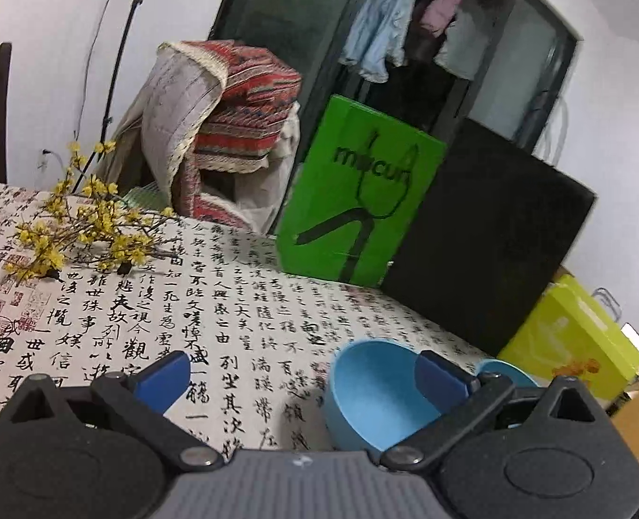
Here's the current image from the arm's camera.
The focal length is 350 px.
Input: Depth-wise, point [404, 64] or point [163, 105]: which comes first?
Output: point [163, 105]
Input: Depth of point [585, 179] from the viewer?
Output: 214.8 cm
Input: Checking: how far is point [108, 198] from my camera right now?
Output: 40.6 cm
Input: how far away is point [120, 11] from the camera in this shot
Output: 111.5 cm
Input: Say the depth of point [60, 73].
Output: 107.5 cm
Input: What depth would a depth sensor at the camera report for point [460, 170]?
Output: 50.8 cm
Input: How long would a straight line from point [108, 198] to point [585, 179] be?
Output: 300.6 cm
